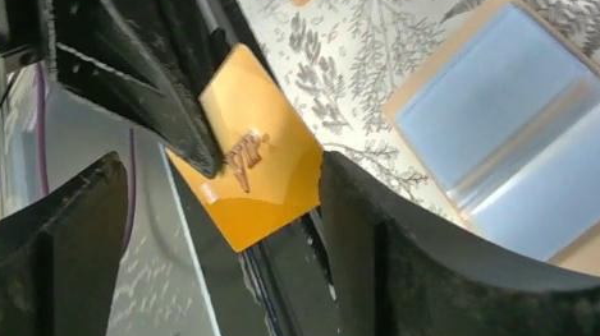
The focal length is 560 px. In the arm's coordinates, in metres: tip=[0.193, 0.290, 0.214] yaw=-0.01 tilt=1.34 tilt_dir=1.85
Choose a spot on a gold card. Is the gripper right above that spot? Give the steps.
Gold card: at (260, 192)
Going straight down, the gripper lands at: (552, 209)
Gap right in the image ≈ -0.029 m
Gap up in the image ≈ -0.003 m
Image right, in the arm's axes = (cos(yaw), sin(yaw)) = (cos(-0.01), sin(-0.01)) = (1.000, -0.010)
Image up, in the arm's axes = (-sin(yaw), cos(yaw)) = (0.010, 1.000)
Move = gap right * image right + gap up * image up = -0.029 * (1.000, -0.010) + (-0.003) * (0.010, 1.000) = (-0.029, -0.003) m
New position = tip + move = (0.193, 0.290) + (-0.029, -0.003) = (0.164, 0.287) m
Length of the move = sqrt((-0.029)^2 + (-0.003)^2) = 0.029 m
Lined up (within 0.02 m)? 0.029 >= 0.02, so no
